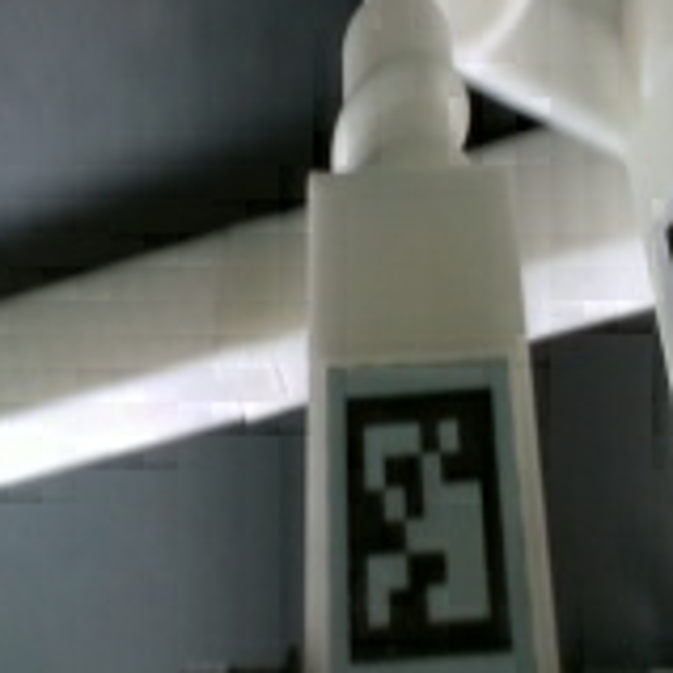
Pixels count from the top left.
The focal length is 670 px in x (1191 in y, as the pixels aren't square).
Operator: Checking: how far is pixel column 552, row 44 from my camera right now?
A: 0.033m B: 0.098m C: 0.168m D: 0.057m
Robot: C: 0.168m
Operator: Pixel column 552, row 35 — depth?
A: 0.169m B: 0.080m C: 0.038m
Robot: A: 0.169m
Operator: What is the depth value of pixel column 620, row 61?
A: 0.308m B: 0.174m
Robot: B: 0.174m
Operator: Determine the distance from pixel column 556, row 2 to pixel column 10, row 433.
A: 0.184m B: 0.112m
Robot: A: 0.184m
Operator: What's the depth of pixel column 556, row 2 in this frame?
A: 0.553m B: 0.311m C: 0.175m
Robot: C: 0.175m
